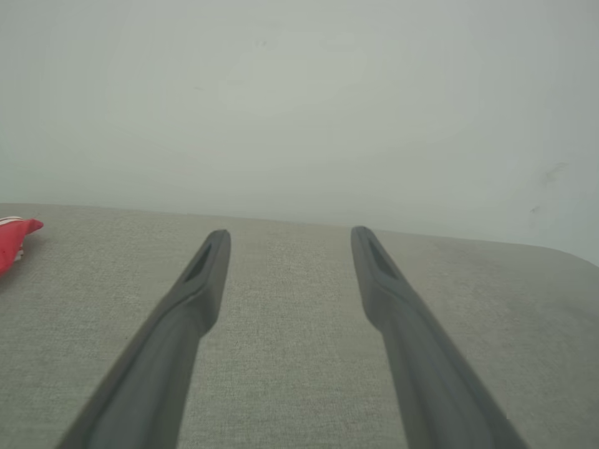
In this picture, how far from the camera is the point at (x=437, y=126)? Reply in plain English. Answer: The point at (x=437, y=126) sits 617 millimetres from the camera.
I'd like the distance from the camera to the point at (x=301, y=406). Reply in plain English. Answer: The picture puts the point at (x=301, y=406) at a depth of 216 millimetres.
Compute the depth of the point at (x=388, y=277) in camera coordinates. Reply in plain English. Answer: Looking through the camera, the point at (x=388, y=277) is about 81 millimetres away.
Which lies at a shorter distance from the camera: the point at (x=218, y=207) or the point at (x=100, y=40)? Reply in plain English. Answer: In this photo, of the point at (x=218, y=207) and the point at (x=100, y=40), the one closer to the camera is the point at (x=100, y=40).
